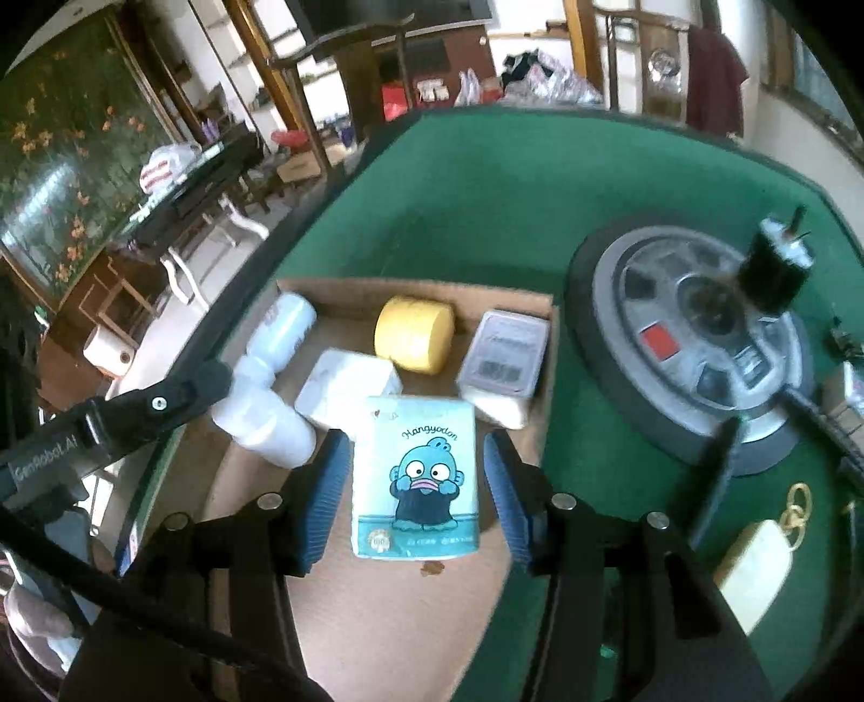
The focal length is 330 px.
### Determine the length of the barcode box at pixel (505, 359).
5.4 centimetres.

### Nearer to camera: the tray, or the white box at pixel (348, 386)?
The tray.

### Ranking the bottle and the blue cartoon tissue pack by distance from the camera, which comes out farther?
The bottle.

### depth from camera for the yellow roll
17.8 centimetres.

